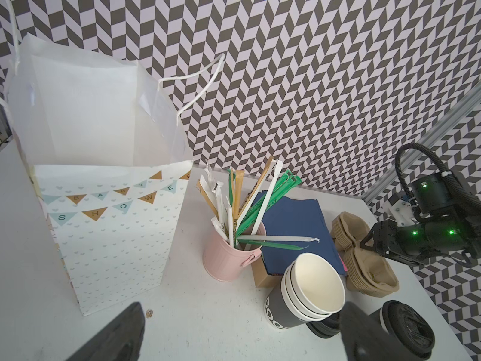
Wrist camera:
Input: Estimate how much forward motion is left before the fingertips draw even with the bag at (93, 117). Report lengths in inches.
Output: 10.1 in
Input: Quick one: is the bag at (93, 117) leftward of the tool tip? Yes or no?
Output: yes
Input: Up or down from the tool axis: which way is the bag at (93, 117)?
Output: up
